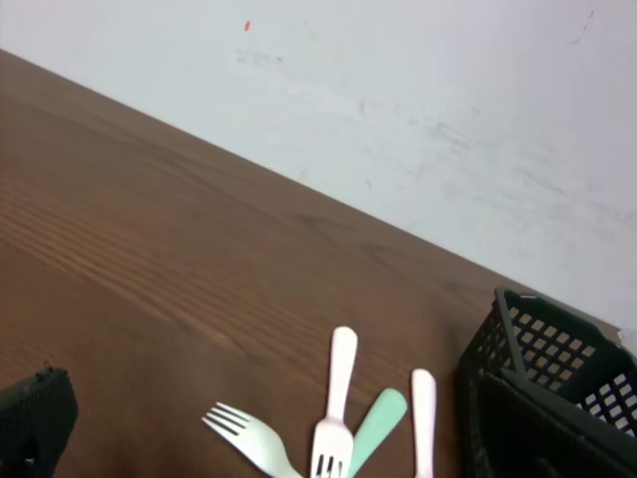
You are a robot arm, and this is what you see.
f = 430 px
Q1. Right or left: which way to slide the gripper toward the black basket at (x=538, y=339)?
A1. Right

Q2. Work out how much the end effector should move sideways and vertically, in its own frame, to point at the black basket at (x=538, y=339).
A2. Right 23.9 centimetres; down 17.7 centimetres

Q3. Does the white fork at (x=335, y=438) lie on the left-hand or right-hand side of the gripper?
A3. Right

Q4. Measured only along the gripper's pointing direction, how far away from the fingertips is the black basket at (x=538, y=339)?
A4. 23.6 centimetres

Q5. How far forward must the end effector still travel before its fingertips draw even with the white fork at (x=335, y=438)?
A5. 13.8 centimetres

